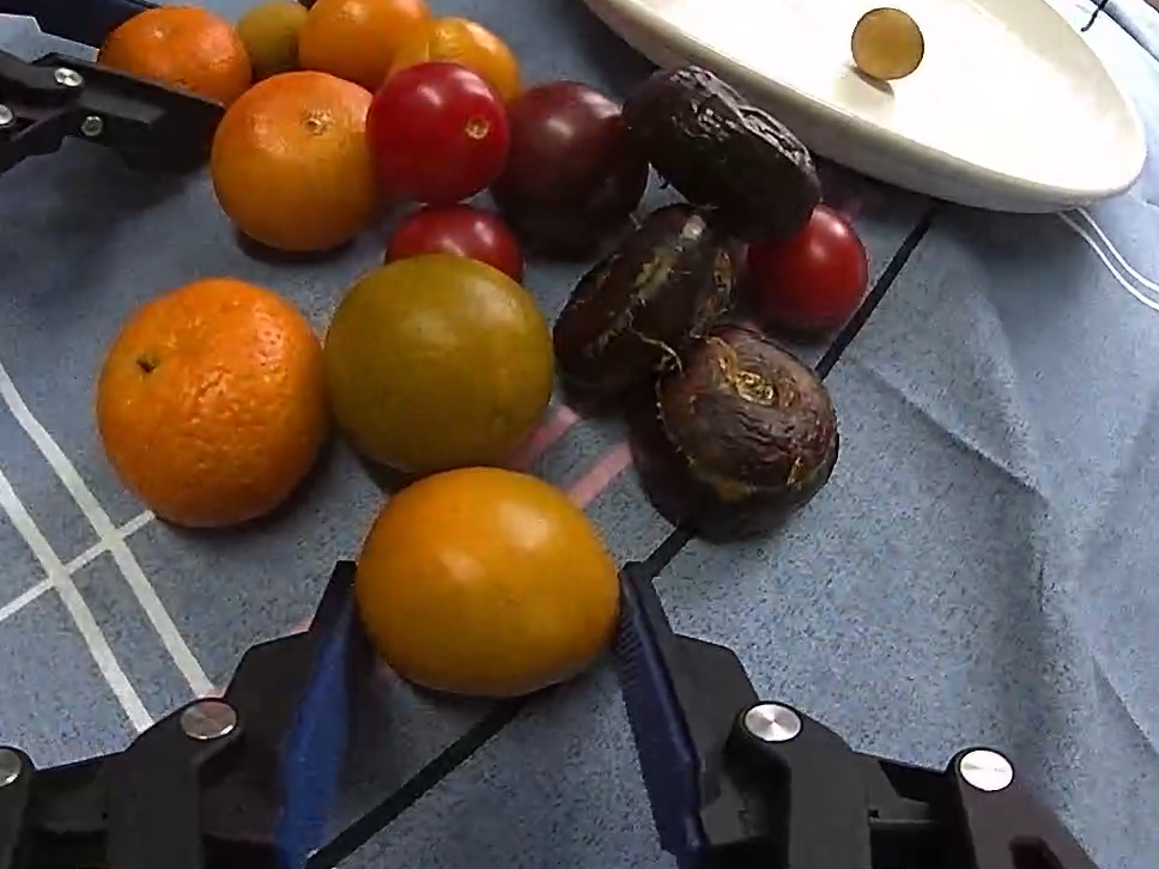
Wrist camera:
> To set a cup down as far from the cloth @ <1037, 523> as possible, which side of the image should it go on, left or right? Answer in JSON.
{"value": "left"}
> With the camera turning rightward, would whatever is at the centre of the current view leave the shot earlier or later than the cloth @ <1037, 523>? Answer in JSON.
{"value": "earlier"}
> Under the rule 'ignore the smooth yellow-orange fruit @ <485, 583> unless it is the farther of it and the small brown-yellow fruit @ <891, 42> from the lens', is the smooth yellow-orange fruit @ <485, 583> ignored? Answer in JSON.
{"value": "yes"}
